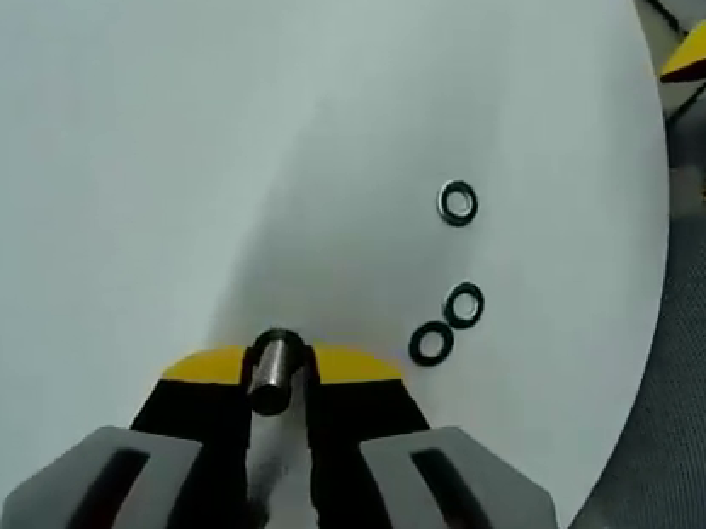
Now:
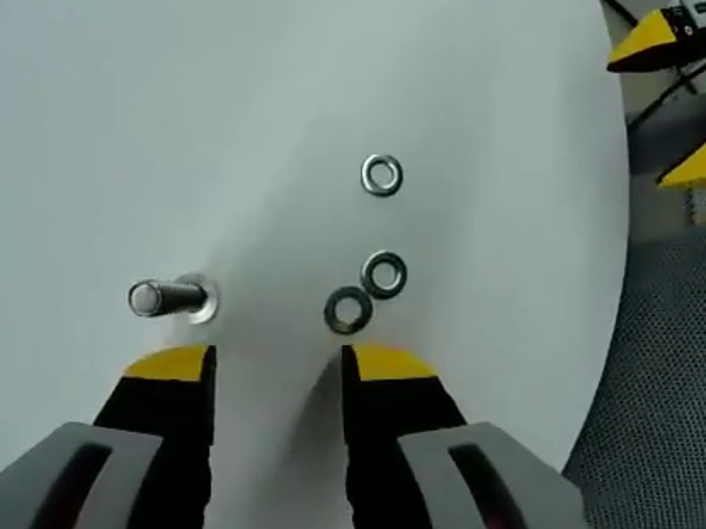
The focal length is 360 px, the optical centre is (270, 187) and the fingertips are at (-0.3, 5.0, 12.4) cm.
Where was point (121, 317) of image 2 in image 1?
[148, 326]
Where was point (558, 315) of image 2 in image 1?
[593, 312]
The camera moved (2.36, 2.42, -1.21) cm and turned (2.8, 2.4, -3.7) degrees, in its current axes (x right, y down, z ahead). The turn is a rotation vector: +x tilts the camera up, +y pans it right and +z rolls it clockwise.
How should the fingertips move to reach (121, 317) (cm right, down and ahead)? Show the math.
In image 1: (148, 326)
Lens distortion: too large to triangulate
Depth by eye ≈ 13.5 cm
Right of the camera ≈ -6.3 cm
Down from the camera ≈ 5.4 cm
Offset = (right, down, depth) - fingertips = (-6.3, 5.4, 13.5) - (-0.3, 5.0, 12.4) = (-6.0, 0.4, 1.1) cm
Would closing now pinch that exact spot? no
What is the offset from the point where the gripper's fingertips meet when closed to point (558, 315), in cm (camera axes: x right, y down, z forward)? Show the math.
In image 1: (593, 312)
Lens distortion: too large to triangulate
Depth by eye ≈ 13.1 cm
Right of the camera ≈ 14.8 cm
Down from the camera ≈ 6.5 cm
Offset = (right, down, depth) - fingertips = (14.8, 6.5, 13.1) - (-0.3, 5.0, 12.4) = (15.1, 1.5, 0.7) cm
Would closing now pinch that exact spot? no
